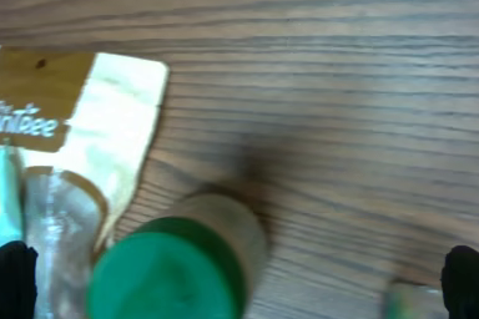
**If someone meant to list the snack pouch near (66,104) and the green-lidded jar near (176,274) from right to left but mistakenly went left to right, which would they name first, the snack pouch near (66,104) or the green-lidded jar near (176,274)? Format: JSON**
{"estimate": "the snack pouch"}

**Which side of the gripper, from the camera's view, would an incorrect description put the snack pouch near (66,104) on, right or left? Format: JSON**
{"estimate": "right"}

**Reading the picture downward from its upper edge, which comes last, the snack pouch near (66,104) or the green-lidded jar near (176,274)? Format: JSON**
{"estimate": "the green-lidded jar"}

